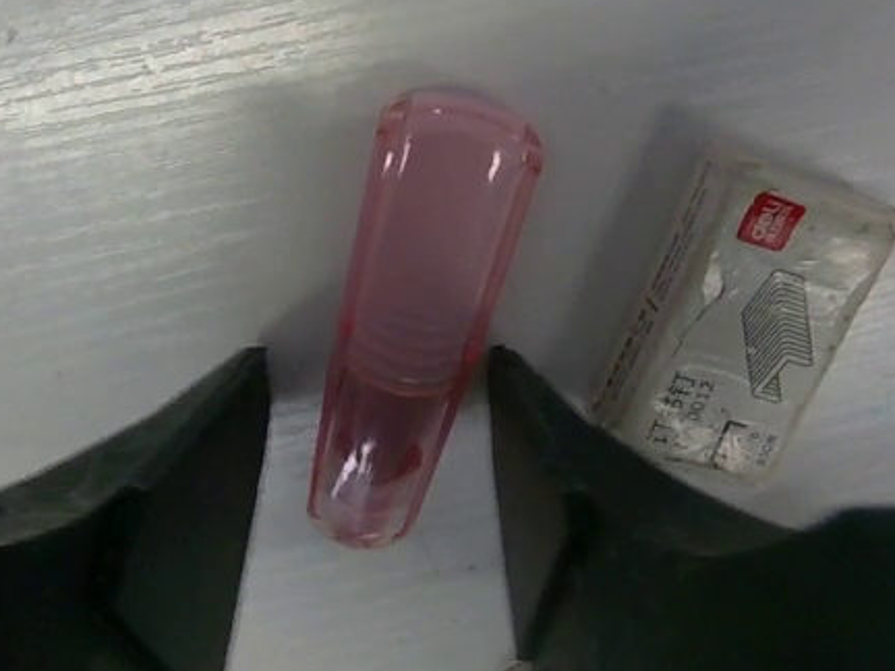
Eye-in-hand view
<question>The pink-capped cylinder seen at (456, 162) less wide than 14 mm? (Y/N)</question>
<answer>N</answer>
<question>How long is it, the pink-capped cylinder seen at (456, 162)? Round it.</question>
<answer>~9 cm</answer>
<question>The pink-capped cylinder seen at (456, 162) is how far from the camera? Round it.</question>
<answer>~13 cm</answer>
